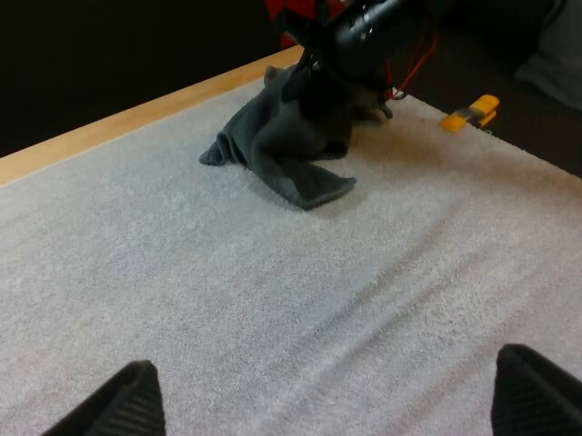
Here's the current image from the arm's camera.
Can you measure the spot at pixel (61, 351) to the towel near (281, 154), in centimetres? No need to be exact. Leave out the unit.
=> 27
need distance the spot at pixel (181, 119) to the spot at pixel (256, 216)
Give it in centimetres. No need to be exact. Leave out the unit.
=> 18
Out of the spot at pixel (145, 116) and the spot at pixel (256, 216), which is closer in?
=> spot at pixel (256, 216)
From where this photo was taken, how far away is the spot at pixel (82, 320), in centimetres? No need to be exact. Leave out the unit.
=> 42
Please determine how far apart the spot at pixel (82, 320) and the spot at pixel (357, 360) are. Give it in centimetres. No need to be exact. Leave out the unit.
=> 21
What's the range from the camera to the towel near (281, 154), in centimetres? No need to be exact. Leave out the unit.
=> 55
Give me the depth of the spot at pixel (357, 360). Give it in centimetres. No need to be exact. Leave out the unit.
=> 40
